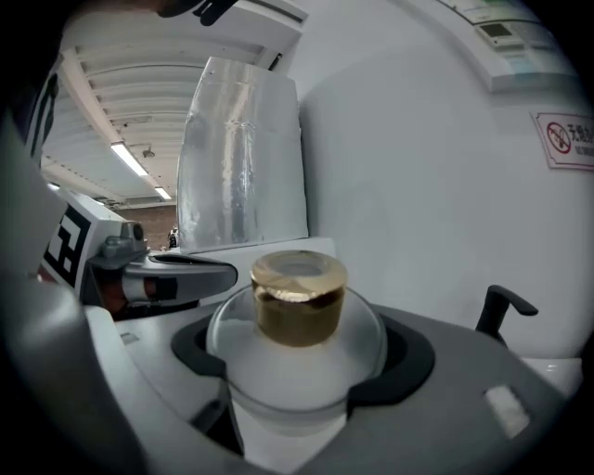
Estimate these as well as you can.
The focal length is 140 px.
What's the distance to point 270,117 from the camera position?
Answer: approximately 36.1 centimetres
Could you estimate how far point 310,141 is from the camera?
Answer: approximately 48.0 centimetres
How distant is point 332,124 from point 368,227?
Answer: approximately 36.0 centimetres
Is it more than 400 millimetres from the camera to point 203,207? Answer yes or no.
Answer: no
